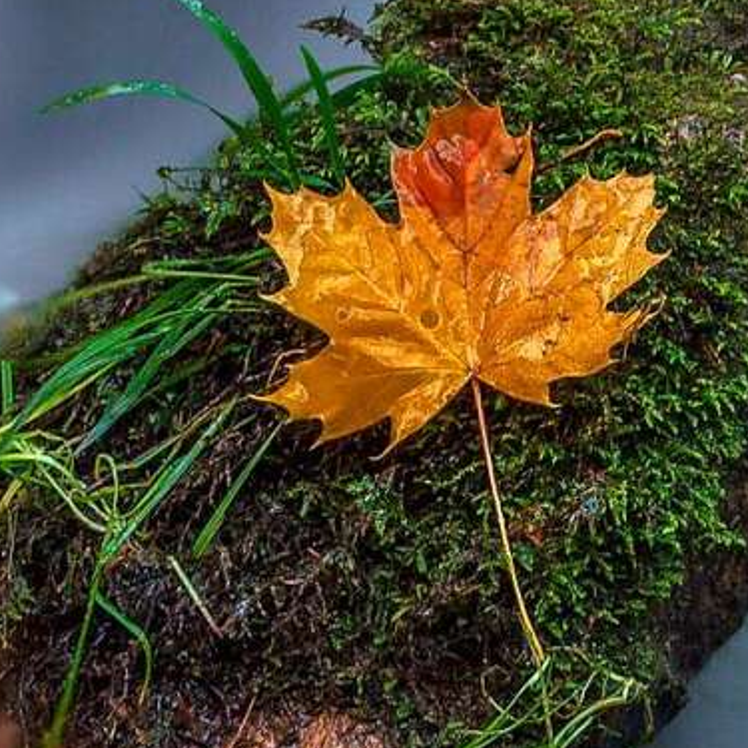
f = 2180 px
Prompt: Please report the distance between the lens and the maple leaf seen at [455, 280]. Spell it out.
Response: fifty-four centimetres

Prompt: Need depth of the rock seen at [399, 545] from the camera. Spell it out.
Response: fifty-five centimetres

